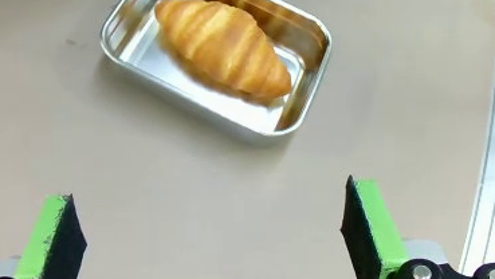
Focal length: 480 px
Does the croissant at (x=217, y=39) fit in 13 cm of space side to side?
yes

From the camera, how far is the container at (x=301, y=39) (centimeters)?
47.1 cm

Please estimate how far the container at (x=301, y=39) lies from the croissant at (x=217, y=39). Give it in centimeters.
9.0 cm

